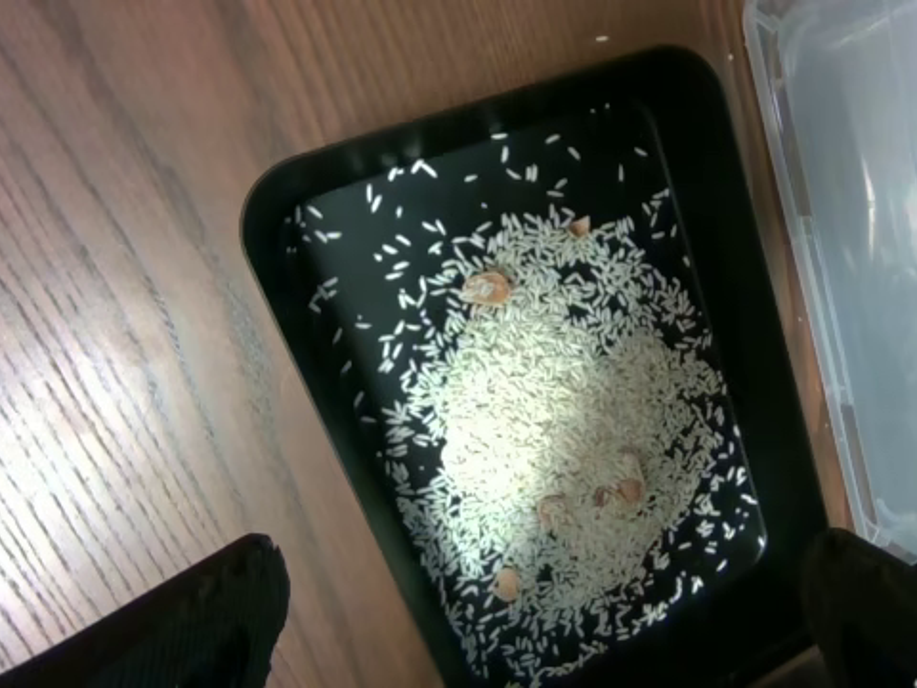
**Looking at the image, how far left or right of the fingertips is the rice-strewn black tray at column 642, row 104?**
4.6 centimeters to the right

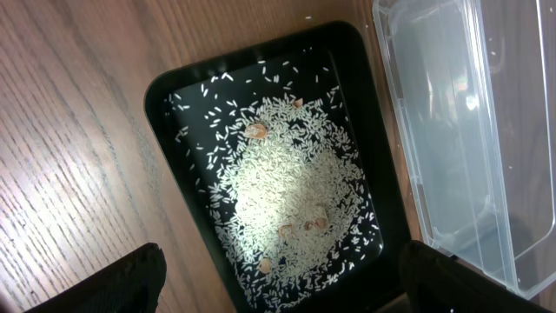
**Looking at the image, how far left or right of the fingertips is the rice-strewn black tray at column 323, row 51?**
4.3 centimeters to the right

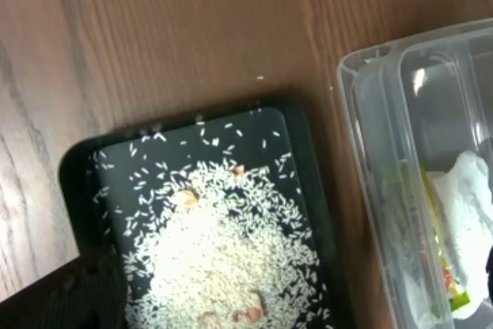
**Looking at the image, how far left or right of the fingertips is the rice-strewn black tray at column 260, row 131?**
3.9 centimeters to the left

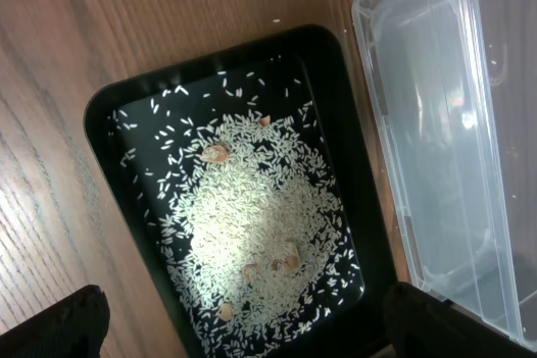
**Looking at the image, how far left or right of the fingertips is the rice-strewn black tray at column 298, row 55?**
4.6 centimeters to the right

